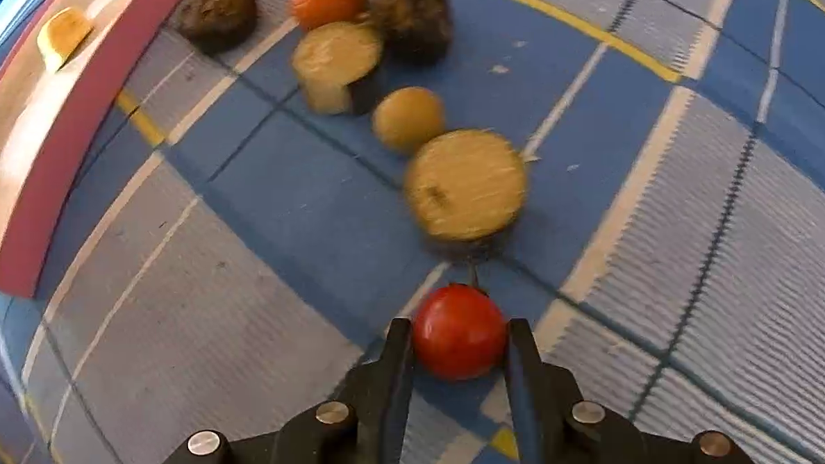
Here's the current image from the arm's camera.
From this photo, how wide is the red tomato? Answer: 2.5 cm.
The red tomato is how far from the camera? Answer: 10.7 cm.
